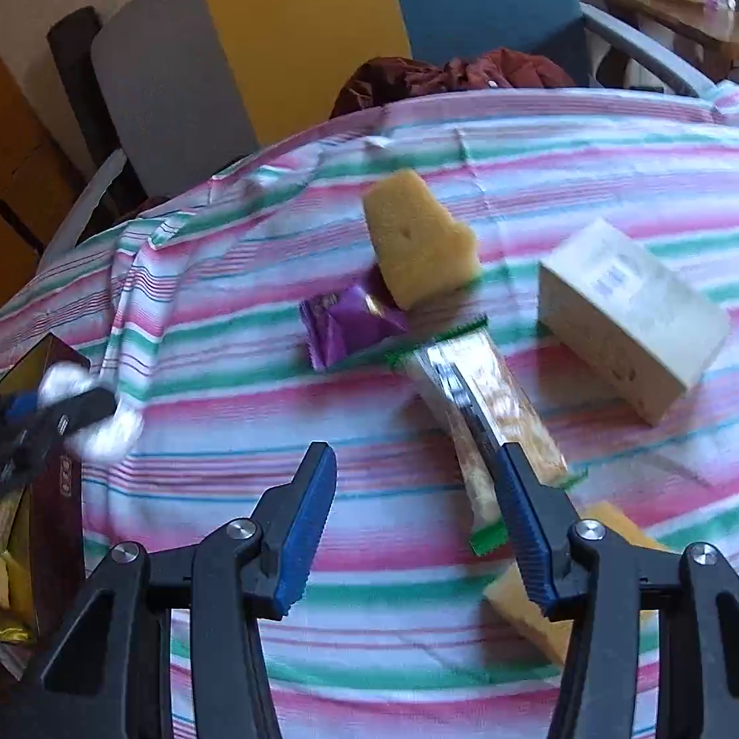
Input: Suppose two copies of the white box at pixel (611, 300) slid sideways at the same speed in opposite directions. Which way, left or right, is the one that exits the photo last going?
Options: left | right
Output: left
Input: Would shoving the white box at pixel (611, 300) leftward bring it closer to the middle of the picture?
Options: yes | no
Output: yes
